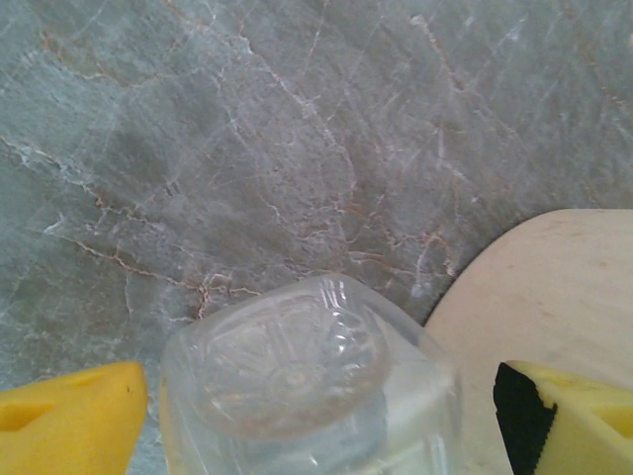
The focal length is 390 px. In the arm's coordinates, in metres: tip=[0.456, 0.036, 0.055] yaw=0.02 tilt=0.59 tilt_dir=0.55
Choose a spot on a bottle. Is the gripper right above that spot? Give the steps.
Bottle: pixel (311, 378)
Going straight down, the gripper lands at: (262, 333)
Gap right in the picture ≈ 0.014 m
Gap up in the picture ≈ -0.016 m
Picture right, in the arm's axes = (cos(yaw), sin(yaw)) = (cos(0.02), sin(0.02)) = (1.000, 0.020)
Picture up, in the arm's axes = (-sin(yaw), cos(yaw)) = (-0.020, 1.000)
Move = gap right × picture right + gap up × picture up = 0.014 × (1.000, 0.020) + (-0.016) × (-0.020, 1.000) = (0.014, -0.016) m
Target = tip + move = (0.456, 0.036) + (0.014, -0.016) = (0.470, 0.020) m
Length of the move = √(0.014² + (-0.016)²) = 0.021 m
Lined up (within 0.02 m)? 0.021 ≥ 0.02, so no
